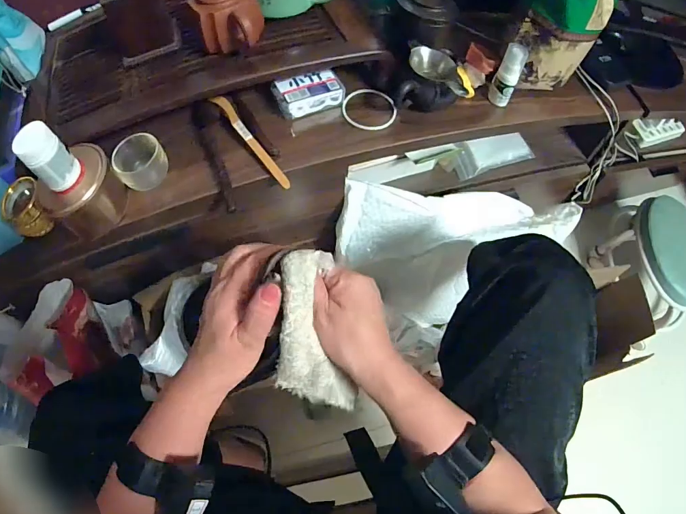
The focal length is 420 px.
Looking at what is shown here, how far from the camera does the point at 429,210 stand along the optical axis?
62.3 cm

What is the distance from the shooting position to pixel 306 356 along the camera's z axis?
33.2 centimetres

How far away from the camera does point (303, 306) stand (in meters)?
0.327

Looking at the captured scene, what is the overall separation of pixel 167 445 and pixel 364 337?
7.19 inches

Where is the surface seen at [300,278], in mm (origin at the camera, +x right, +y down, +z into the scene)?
(-33, 17, 327)

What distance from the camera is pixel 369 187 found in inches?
23.54

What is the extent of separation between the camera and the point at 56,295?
520 mm

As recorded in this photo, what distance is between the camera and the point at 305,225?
2.235 feet

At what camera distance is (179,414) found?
0.983 feet

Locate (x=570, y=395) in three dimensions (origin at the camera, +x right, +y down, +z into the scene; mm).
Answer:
(249, 133, 383)

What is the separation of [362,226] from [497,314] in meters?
0.275

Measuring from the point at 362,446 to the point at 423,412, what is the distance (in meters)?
0.227

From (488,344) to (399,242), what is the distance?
9.99 inches

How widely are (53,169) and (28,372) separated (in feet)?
1.019

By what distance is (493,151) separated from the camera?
0.752 metres

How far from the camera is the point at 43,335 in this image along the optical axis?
0.517 meters

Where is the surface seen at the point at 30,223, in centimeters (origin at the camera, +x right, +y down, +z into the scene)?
(-38.3, -5.6, 41.8)
